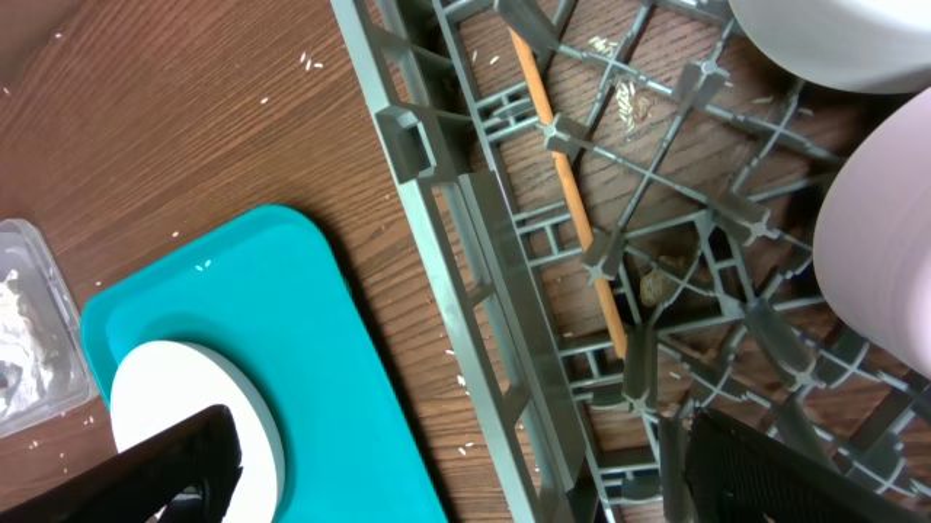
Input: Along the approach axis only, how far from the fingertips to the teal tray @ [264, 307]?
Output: about 23.6 cm
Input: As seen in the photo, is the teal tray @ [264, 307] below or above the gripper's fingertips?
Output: above
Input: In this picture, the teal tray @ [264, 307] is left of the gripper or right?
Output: left
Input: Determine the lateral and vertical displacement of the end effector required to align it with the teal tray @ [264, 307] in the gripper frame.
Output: left 15.1 cm, then down 11.0 cm
